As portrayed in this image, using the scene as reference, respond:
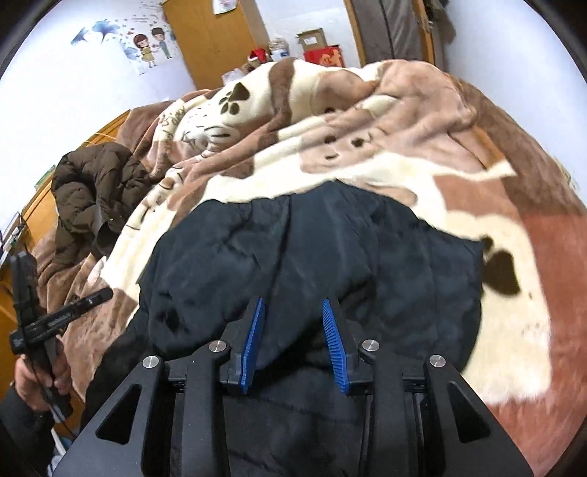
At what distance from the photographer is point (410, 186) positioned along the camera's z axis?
34.8 cm

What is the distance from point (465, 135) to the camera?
38.5 cm

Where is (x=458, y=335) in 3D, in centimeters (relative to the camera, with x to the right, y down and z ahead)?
(16.0, 8.5, 16.0)

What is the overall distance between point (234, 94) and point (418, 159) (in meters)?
0.544

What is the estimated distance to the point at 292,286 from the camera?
8.66 inches

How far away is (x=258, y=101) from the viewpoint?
0.541 metres

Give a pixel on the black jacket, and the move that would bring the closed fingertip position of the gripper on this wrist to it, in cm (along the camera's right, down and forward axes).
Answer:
[304, 252], offset (1.2, -3.0, 10.6)

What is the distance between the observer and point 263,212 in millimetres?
276

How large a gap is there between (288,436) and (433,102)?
712 mm

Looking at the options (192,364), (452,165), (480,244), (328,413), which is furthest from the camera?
(452,165)

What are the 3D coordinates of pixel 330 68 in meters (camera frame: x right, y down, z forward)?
(0.116, -0.533, 0.512)

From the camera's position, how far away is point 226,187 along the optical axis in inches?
20.59

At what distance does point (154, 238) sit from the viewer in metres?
0.501

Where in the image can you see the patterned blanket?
(488, 205)

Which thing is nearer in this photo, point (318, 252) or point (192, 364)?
point (192, 364)

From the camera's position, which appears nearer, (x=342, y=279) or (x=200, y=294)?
(x=342, y=279)

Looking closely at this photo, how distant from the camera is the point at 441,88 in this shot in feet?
1.280

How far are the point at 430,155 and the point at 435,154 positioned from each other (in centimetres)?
1.5

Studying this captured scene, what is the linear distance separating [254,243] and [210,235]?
61 millimetres
